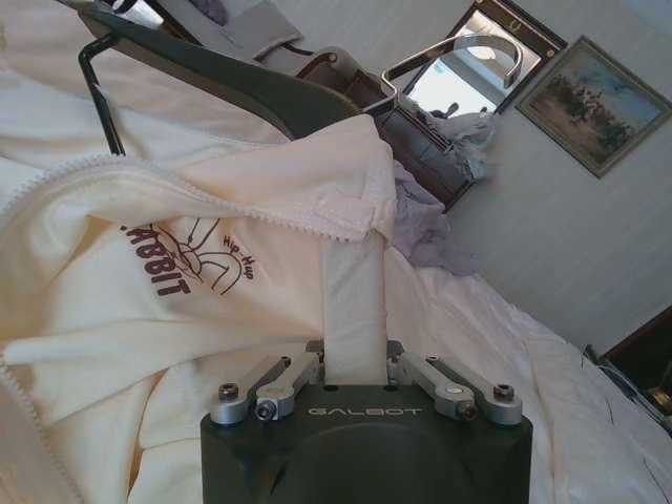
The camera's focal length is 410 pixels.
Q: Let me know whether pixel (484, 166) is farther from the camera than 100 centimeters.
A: yes
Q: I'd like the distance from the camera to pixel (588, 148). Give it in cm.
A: 280.0 centimeters
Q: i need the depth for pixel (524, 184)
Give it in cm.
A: 297.7 centimeters
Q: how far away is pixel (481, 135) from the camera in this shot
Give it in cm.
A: 265.2 centimeters
